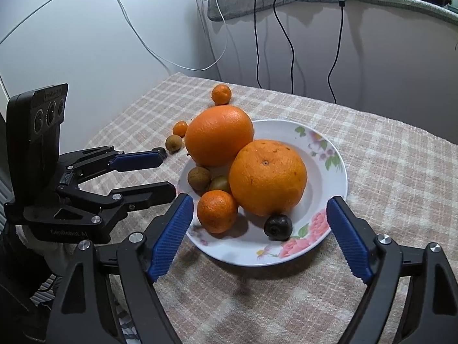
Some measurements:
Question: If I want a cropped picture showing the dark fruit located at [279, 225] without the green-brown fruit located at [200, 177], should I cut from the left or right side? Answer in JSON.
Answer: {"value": "left"}

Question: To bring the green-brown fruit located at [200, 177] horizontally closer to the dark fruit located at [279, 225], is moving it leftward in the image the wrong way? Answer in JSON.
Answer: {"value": "yes"}

